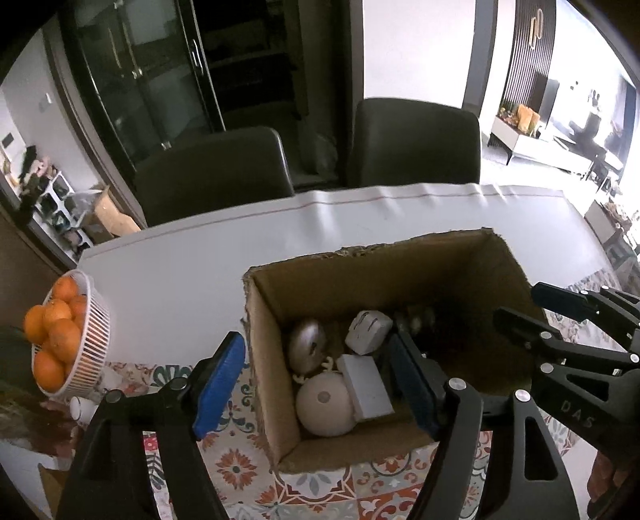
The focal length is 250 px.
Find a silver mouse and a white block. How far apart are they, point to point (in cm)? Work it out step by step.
Silver mouse: at (306, 346), depth ≈ 24.9 cm
White block: at (366, 386), depth ≈ 22.8 cm
Gap across the image ≈ 7.3 cm
Depth gap = 24.9 − 22.8 = 2.1 cm
Total distance = √(gap across the image² + depth gap²) = √(7.3² + 2.1²) = 7.6 cm
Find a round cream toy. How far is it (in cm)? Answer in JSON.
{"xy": [326, 404], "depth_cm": 21.9}
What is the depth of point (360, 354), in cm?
25.3
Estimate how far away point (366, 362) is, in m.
0.25
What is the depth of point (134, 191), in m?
1.26
